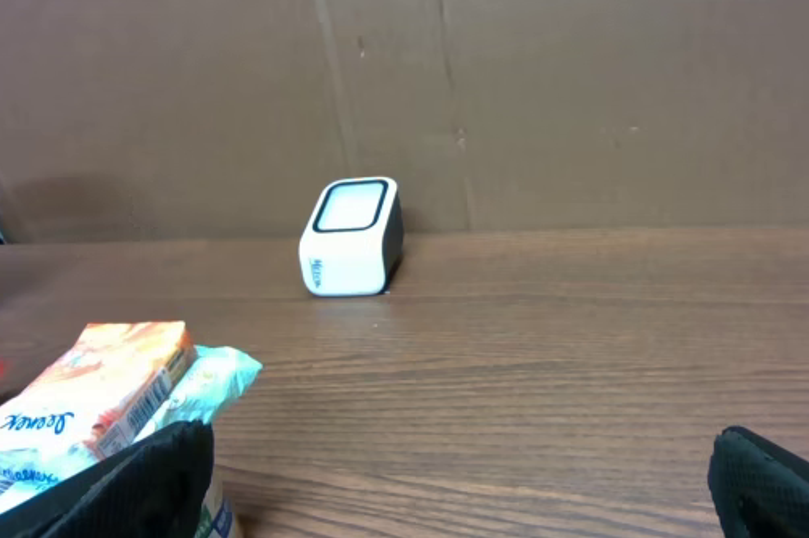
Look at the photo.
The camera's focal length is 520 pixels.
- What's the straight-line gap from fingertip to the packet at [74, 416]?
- 19.4 cm.
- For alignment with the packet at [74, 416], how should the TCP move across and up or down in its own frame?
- Left: 15.6 cm, down: 7.2 cm.
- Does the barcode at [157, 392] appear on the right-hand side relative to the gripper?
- No.
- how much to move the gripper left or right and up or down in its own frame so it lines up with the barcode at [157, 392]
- Left: 13.9 cm, down: 8.1 cm.
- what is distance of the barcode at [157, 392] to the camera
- 23.5 cm.
